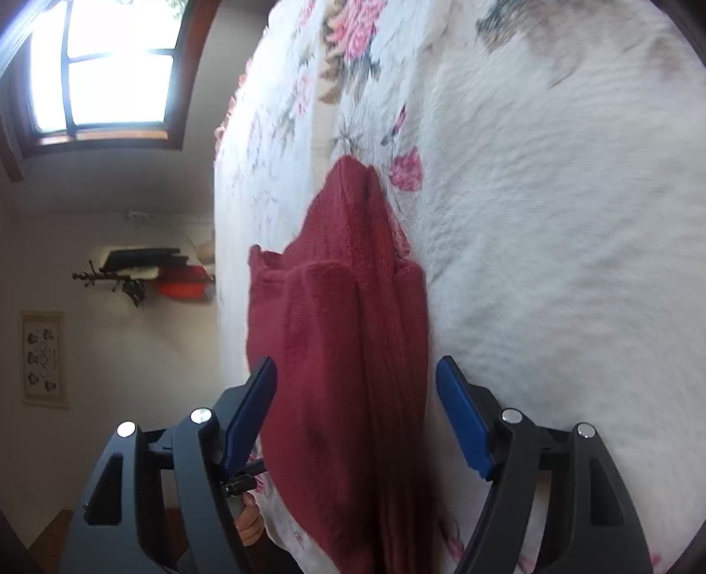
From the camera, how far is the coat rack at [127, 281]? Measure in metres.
1.751
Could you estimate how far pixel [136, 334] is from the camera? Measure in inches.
75.1
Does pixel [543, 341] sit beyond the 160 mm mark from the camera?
No.
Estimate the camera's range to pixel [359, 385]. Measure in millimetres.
136
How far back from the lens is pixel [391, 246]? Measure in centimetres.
16.1
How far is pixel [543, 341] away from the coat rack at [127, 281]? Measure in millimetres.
2554
